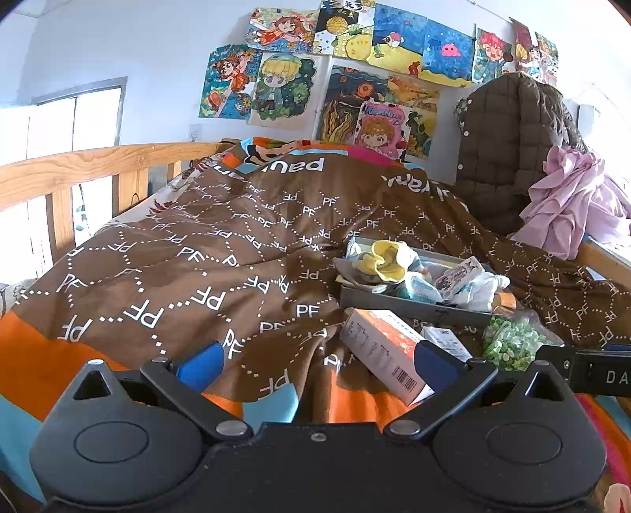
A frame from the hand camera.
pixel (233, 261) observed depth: 40 cm.
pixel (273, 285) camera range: 39 cm.
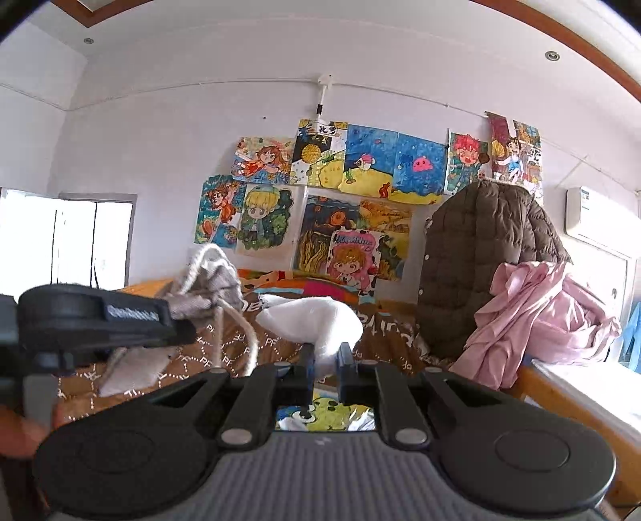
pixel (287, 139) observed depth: 139 cm.
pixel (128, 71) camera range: 141 cm.
